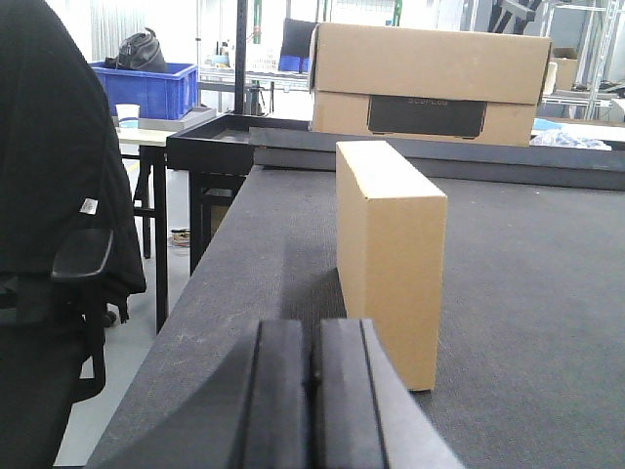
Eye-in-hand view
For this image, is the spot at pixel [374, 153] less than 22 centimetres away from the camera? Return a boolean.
false
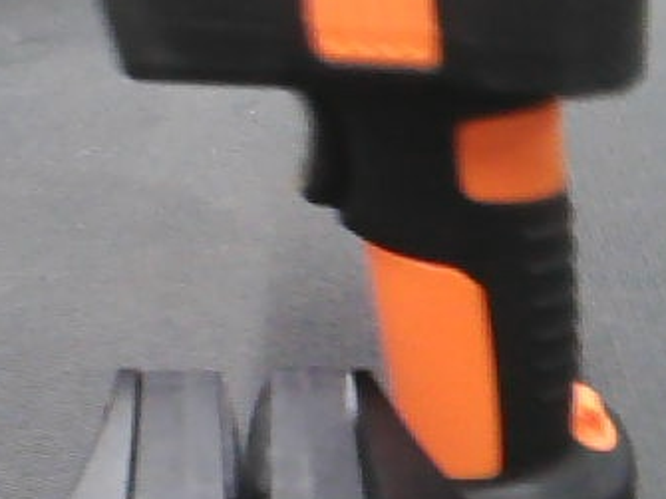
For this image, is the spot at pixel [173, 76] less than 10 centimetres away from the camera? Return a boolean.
false
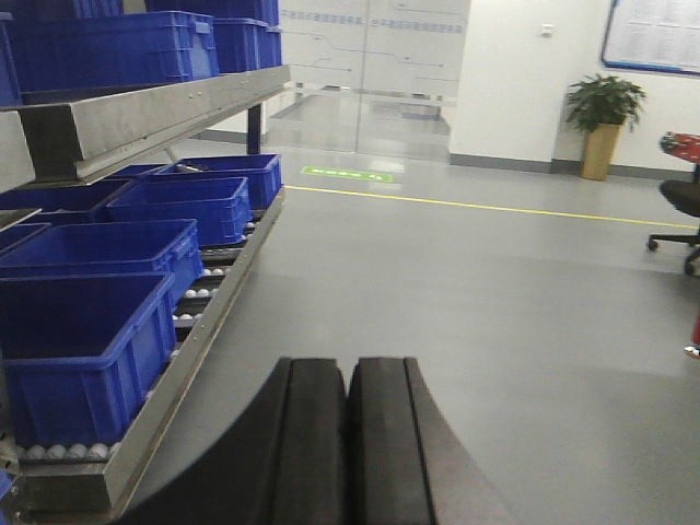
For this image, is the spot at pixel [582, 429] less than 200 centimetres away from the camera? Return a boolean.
true
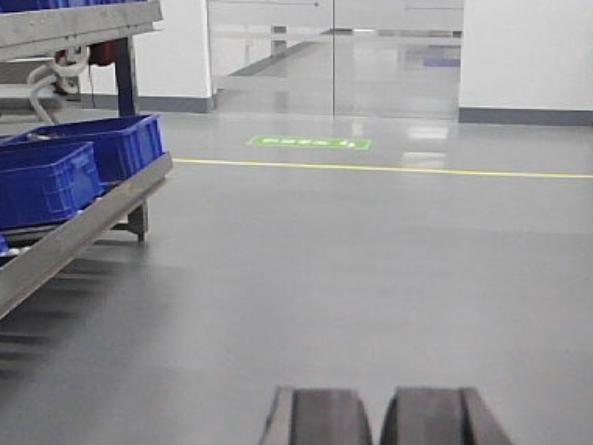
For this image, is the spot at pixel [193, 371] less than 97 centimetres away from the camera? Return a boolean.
false
